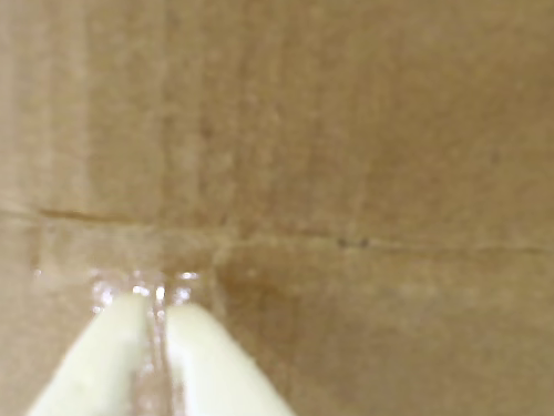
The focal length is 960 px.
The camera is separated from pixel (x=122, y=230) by 3.9 inches.
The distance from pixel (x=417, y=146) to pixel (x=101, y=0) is 1.4 inches.
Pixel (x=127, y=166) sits 3.8 inches from the camera.
